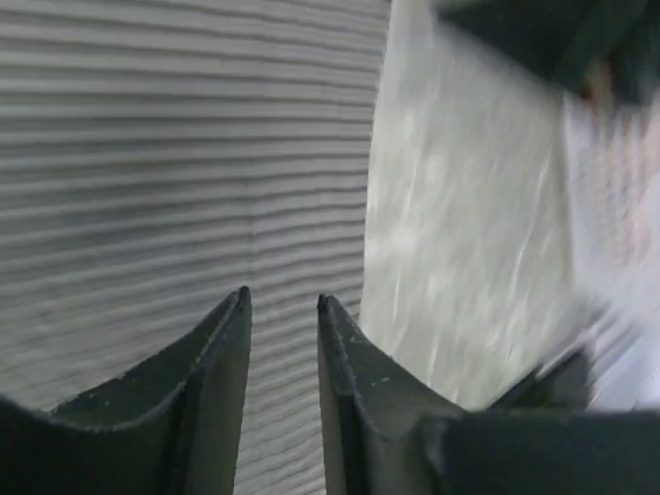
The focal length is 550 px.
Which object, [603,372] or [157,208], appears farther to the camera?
[603,372]

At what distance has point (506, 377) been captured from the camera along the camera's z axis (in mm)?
465

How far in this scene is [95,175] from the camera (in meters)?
0.218

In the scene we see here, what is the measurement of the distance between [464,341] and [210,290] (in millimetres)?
224

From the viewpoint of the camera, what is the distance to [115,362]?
23.7cm

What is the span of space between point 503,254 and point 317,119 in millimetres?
212

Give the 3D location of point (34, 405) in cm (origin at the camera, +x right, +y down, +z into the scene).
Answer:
(-12.1, 6.5, 21.7)

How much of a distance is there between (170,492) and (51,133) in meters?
0.177

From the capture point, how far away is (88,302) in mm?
225

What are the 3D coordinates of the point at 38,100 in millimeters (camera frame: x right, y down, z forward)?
(-110, -55, 199)

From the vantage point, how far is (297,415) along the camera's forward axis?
1.035 feet

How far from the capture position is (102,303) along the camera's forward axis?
229mm

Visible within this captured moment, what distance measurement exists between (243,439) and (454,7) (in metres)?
0.239

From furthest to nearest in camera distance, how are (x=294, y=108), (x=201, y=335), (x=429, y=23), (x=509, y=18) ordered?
(x=429, y=23) > (x=294, y=108) > (x=509, y=18) > (x=201, y=335)

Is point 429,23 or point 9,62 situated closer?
point 9,62

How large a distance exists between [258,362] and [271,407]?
0.030 metres

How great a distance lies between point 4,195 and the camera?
197mm

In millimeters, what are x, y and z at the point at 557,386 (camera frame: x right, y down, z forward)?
(206, 126, 507)

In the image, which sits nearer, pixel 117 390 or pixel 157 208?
pixel 117 390

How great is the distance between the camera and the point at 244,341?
13.9cm

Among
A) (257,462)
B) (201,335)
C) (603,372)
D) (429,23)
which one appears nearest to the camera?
(201,335)

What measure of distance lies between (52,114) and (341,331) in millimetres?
156

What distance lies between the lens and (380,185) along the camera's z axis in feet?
1.074
